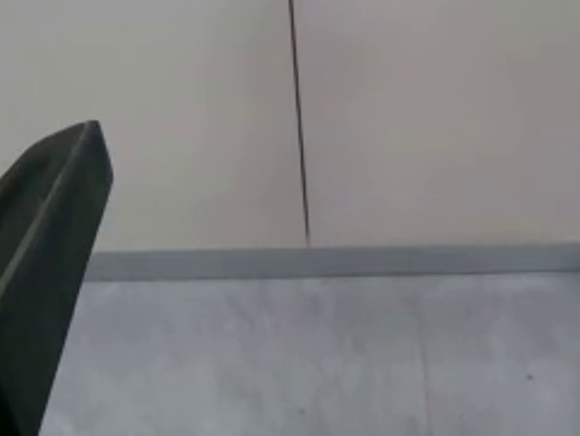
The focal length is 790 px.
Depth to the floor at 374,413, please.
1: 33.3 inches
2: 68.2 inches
1

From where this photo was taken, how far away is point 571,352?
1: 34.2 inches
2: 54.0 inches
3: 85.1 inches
1

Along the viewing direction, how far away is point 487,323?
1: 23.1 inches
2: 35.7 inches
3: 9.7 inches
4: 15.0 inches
2

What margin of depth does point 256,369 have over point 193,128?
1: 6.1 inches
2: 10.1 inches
1

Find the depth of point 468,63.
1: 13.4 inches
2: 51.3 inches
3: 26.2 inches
3

